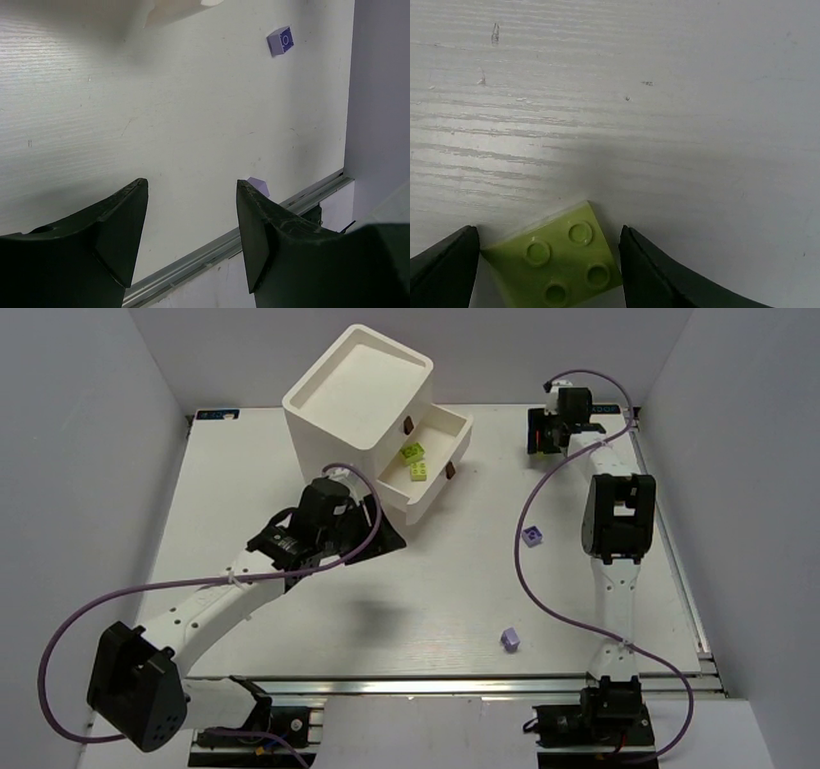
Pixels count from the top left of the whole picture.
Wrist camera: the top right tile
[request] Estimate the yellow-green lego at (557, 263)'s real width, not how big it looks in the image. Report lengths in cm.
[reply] roughly 4.3 cm
